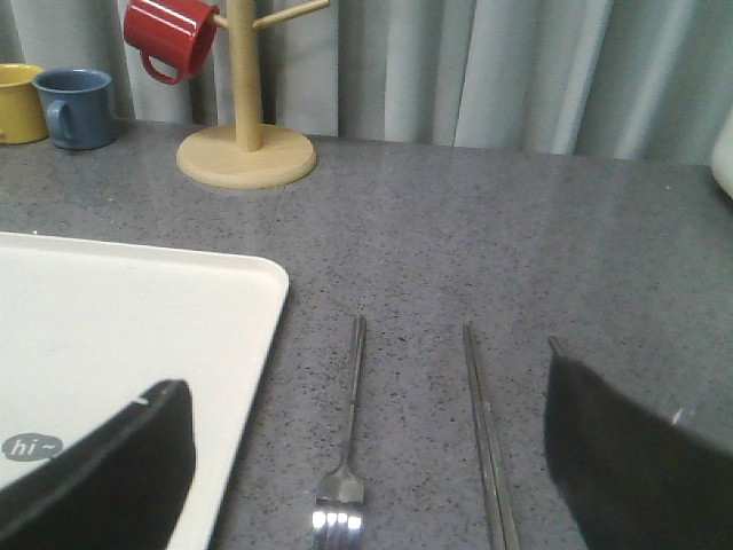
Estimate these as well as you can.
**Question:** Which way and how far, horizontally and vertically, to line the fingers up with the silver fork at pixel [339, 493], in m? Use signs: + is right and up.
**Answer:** [-0.016, -0.148]

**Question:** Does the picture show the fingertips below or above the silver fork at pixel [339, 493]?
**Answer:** above

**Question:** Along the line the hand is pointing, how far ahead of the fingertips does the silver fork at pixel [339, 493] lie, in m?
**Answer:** 0.139

